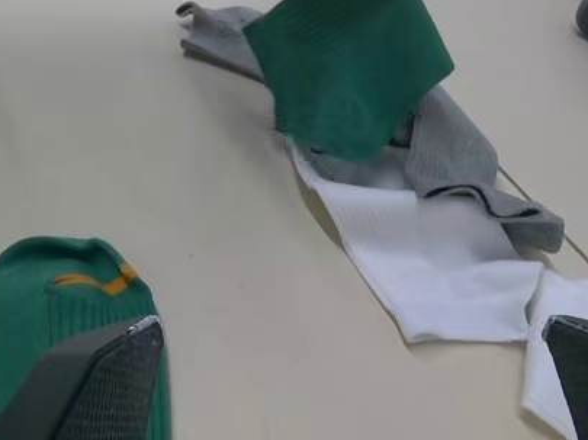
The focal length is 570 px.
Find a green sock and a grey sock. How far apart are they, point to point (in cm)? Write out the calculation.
Green sock: at (350, 55), depth: about 30.2 cm
Grey sock: at (450, 160), depth: about 34.7 cm
Gap in the image plane: about 7.9 cm
Depth gap = 34.7 - 30.2 = 4.5 cm
Distance = sqrt(gap in the image plane^2 + depth gap^2) = sqrt(7.9^2 + 4.5^2) = 9.1 cm
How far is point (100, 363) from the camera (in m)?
0.08
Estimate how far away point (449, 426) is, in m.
0.24
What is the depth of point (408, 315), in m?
0.27
